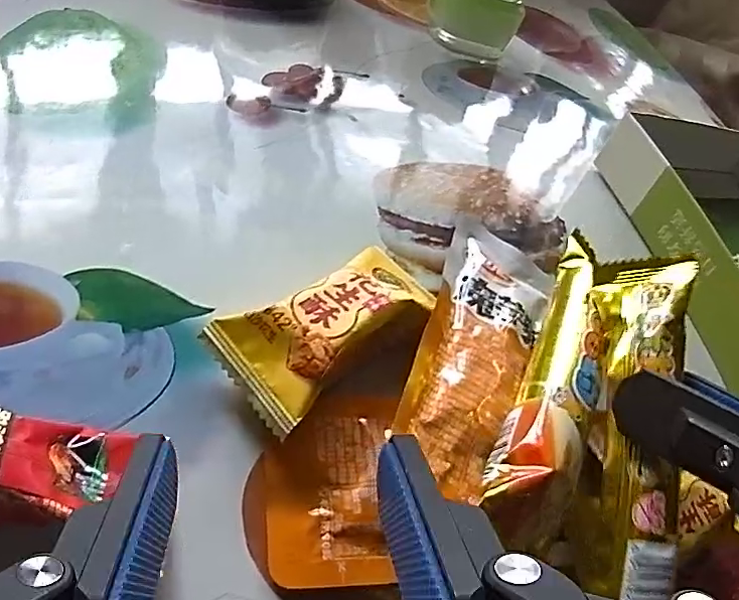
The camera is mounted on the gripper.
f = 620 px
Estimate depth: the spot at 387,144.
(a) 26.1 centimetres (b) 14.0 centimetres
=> (a)
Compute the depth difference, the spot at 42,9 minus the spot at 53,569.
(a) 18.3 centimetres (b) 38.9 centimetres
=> (a)
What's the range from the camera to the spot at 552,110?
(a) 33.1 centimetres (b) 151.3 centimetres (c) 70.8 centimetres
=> (a)
